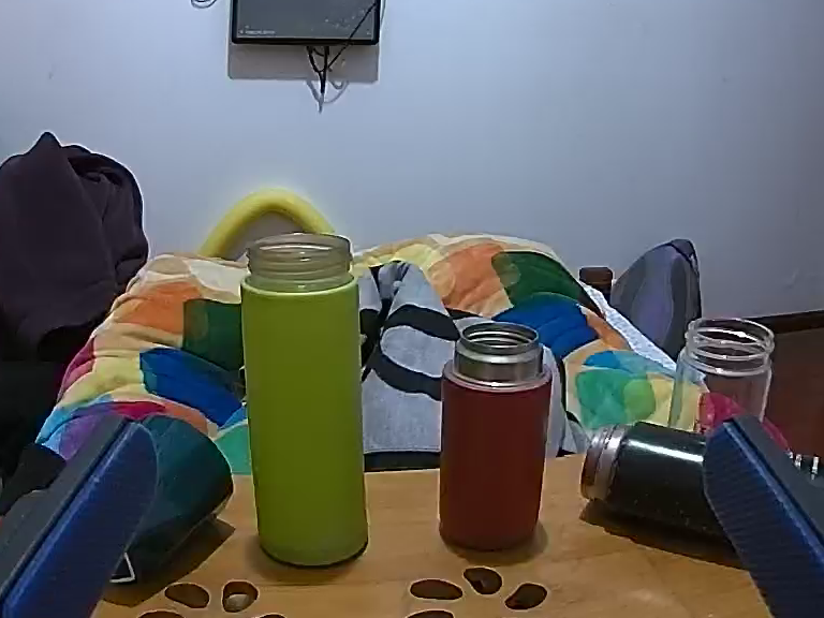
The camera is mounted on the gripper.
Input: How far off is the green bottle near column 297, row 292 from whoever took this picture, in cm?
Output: approximately 31.1 cm
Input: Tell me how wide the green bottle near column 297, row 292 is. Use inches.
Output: approximately 2.3 in
